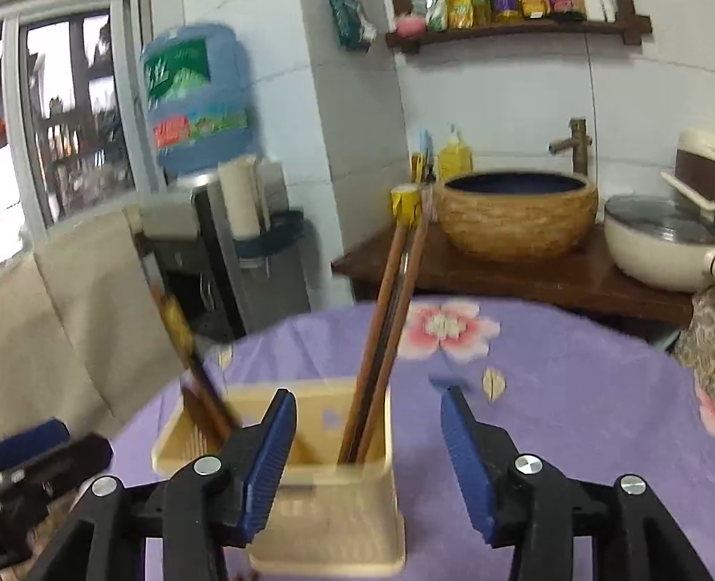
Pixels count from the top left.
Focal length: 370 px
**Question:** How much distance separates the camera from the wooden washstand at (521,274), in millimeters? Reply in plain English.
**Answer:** Seen from the camera, the wooden washstand at (521,274) lies at a depth of 660 millimeters.

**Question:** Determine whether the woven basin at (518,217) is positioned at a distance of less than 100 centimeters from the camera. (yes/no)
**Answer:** yes

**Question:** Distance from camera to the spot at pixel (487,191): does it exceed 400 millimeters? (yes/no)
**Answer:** yes

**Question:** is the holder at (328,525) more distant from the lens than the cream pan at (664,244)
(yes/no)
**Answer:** no

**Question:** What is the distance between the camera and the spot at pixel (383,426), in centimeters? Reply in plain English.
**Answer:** The z-distance from the camera to the spot at pixel (383,426) is 21.3 centimeters.

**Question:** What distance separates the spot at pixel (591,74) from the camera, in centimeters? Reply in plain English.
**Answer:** Measured from the camera, the spot at pixel (591,74) is 71.1 centimeters away.

